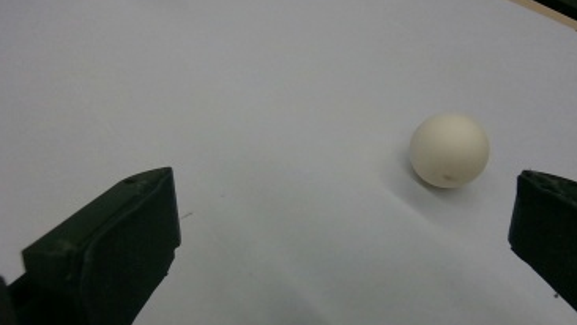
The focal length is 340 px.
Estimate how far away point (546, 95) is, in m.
0.263
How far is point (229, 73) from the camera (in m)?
0.226
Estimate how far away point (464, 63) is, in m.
0.273
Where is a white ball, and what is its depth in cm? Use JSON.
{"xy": [448, 142], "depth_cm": 17.0}
